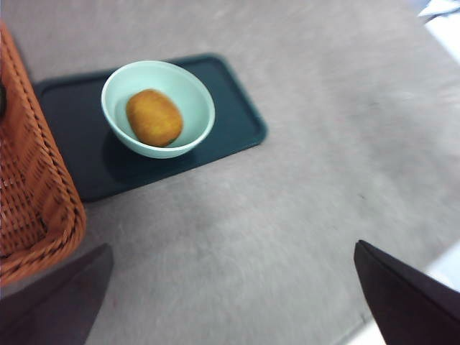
Suppose the left side of the image were blacked out. Would the part of the black rectangular tray at (104, 169) be hidden?
Yes
Would the test x > width / 2 evaluate to true for the golden-brown fruit at (154, 116)?
No
Would the NumPy slice img[:, :img.shape[1] // 2] include the part of the brown wicker basket at (42, 212)?
Yes
